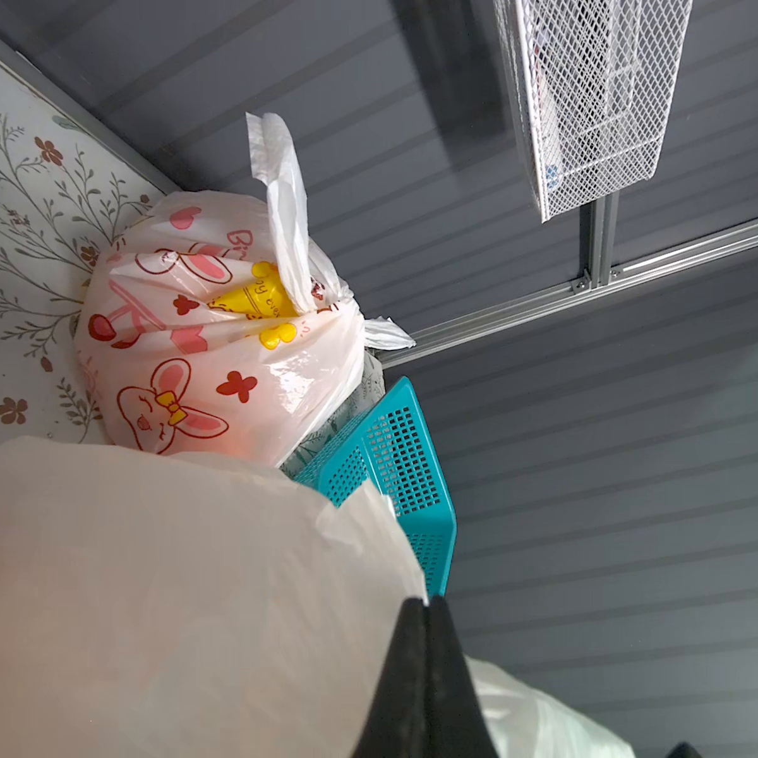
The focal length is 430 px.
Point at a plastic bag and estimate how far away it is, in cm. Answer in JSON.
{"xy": [226, 335], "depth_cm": 30.5}
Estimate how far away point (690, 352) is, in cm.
72.2
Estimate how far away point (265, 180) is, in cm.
20.6
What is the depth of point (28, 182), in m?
0.30
